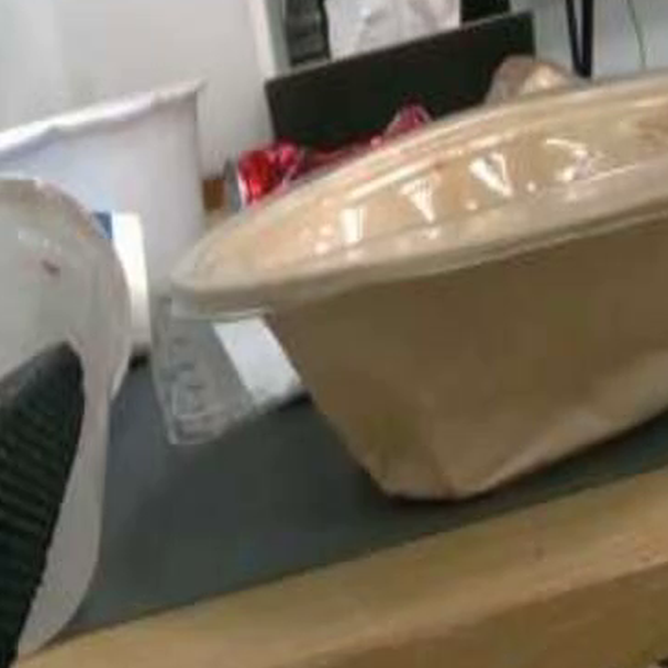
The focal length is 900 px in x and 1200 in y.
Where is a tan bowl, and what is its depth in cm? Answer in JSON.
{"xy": [527, 278], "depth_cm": 21.5}
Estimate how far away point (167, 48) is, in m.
0.790
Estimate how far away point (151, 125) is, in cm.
49.6
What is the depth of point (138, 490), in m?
0.313
